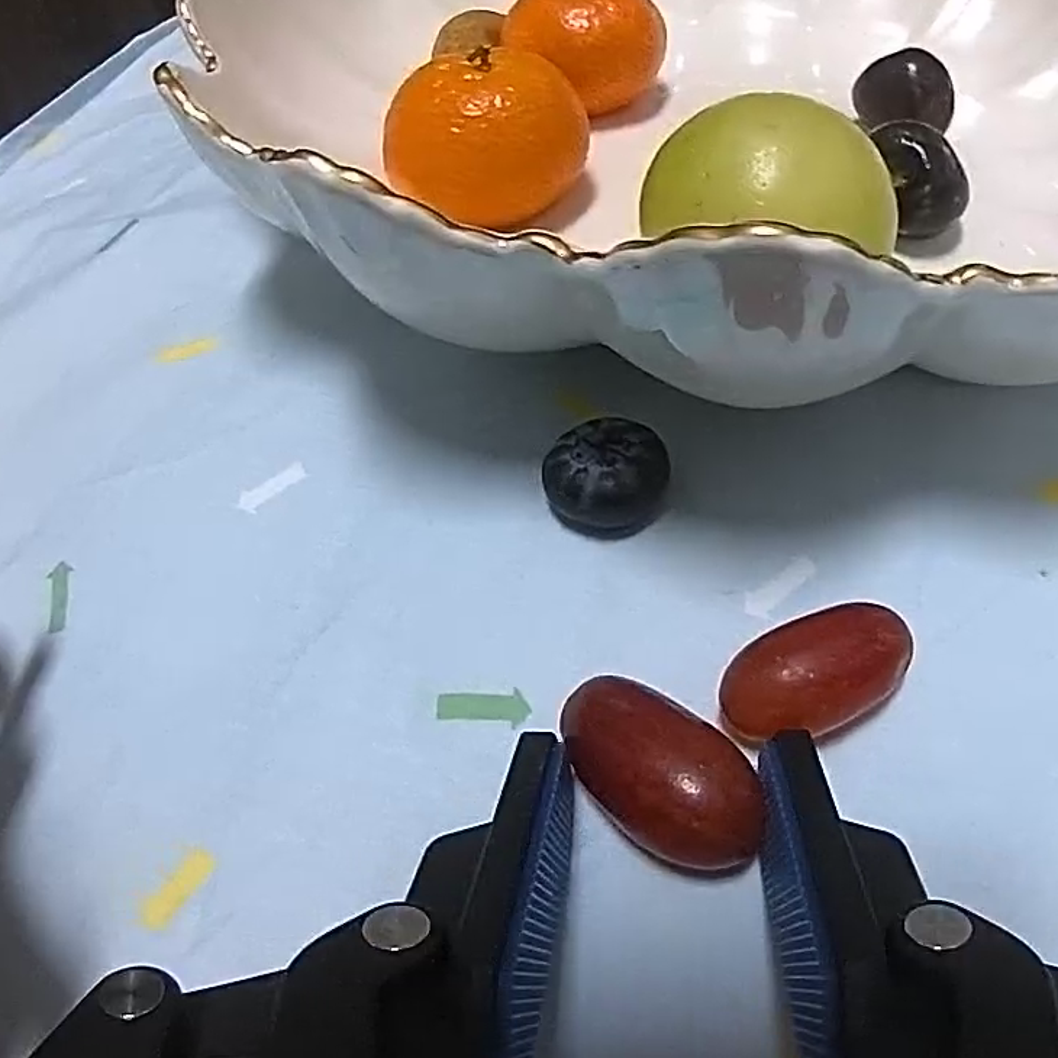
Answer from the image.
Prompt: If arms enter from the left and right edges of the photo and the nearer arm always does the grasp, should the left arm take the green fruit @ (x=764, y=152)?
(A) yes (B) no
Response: (B)

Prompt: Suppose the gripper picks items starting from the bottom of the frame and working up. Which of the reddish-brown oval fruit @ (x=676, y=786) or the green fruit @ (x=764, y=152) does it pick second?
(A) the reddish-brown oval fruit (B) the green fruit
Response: (B)

